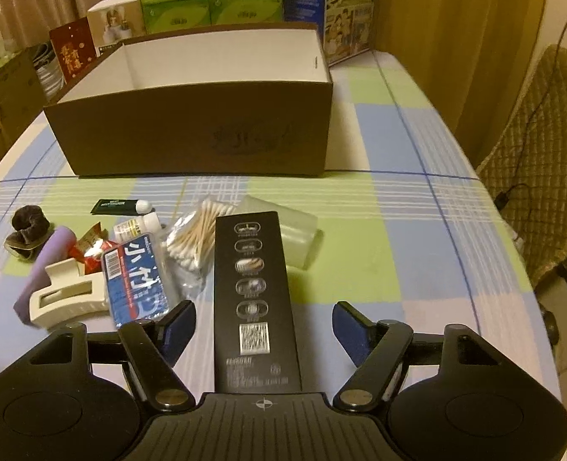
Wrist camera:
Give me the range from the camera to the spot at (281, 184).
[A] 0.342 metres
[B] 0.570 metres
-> A
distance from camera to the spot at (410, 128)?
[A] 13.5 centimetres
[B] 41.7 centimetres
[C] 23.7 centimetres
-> B
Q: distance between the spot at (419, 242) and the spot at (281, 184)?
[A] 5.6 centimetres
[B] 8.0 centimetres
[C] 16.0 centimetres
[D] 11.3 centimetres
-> C
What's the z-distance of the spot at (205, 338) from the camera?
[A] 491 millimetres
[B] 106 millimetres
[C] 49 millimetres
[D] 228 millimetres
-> D
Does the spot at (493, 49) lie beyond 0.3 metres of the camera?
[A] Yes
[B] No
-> A
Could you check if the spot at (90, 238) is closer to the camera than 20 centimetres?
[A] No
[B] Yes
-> A
